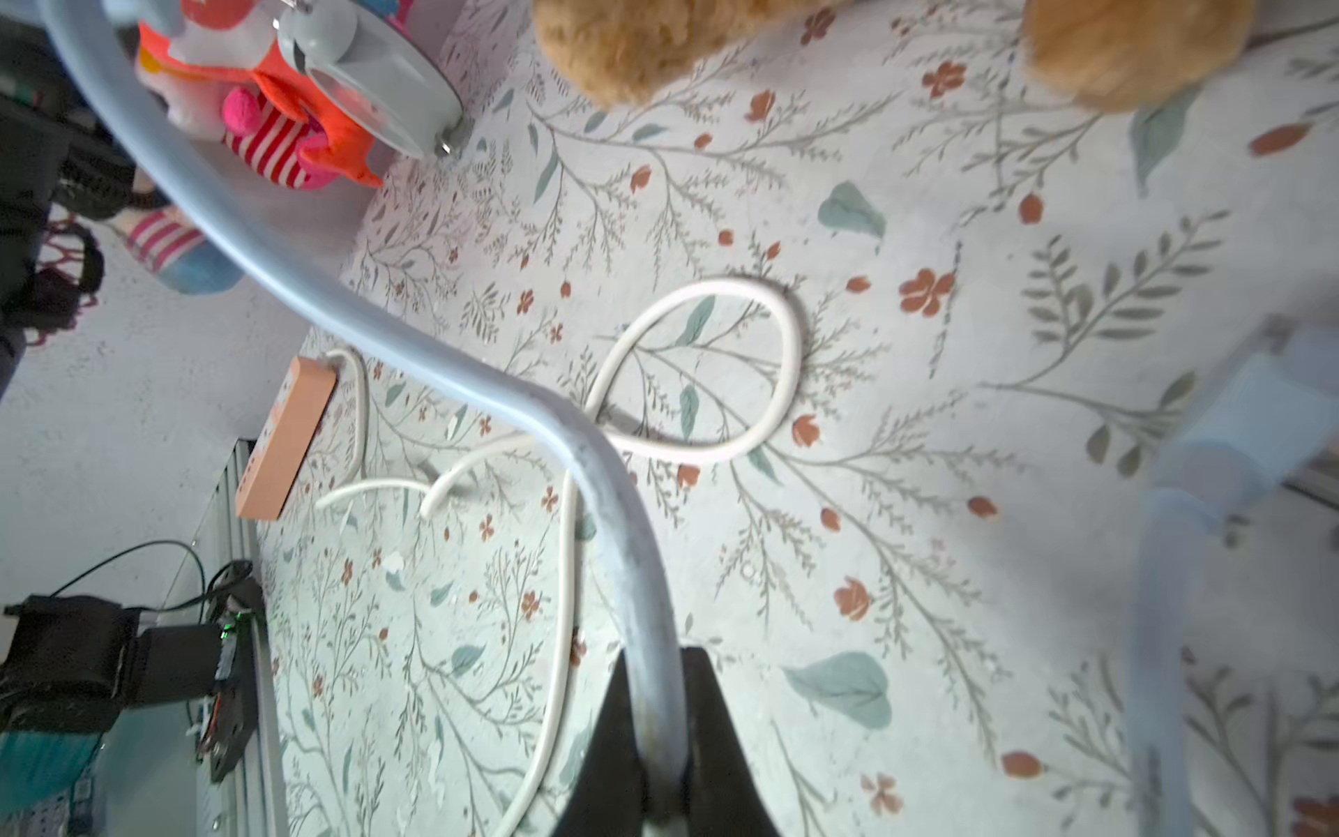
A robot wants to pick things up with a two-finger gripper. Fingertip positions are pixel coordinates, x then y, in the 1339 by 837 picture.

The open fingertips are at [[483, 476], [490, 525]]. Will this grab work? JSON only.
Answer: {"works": false, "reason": "finger_hits_object"}

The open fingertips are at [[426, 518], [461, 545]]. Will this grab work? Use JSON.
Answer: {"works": false, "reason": "slips"}

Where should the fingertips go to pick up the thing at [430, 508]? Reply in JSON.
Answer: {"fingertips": [[478, 437], [482, 508]]}

